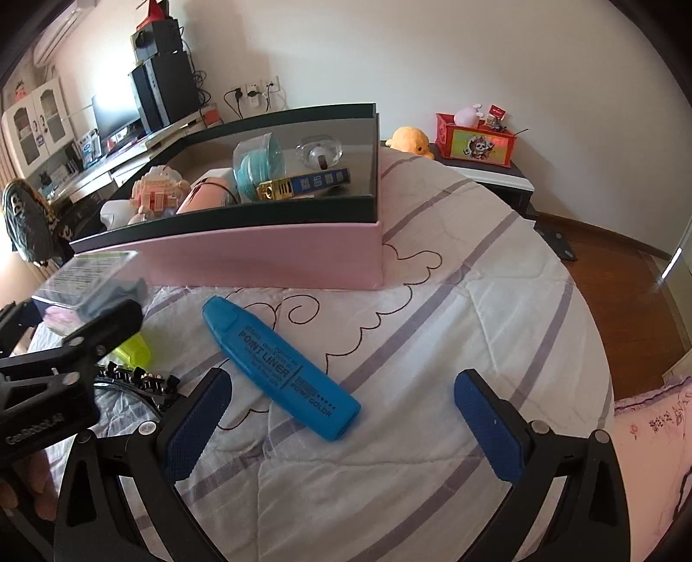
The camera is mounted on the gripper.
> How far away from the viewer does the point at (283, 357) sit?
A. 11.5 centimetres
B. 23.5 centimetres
A.
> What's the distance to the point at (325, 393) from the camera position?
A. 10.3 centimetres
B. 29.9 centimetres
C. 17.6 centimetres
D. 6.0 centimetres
A.
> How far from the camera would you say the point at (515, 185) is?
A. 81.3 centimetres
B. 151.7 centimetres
A.
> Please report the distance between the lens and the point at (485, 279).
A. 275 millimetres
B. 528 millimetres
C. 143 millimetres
C.
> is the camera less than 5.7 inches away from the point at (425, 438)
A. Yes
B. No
A.
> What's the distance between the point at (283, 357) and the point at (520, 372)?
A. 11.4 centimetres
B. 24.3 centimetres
A.
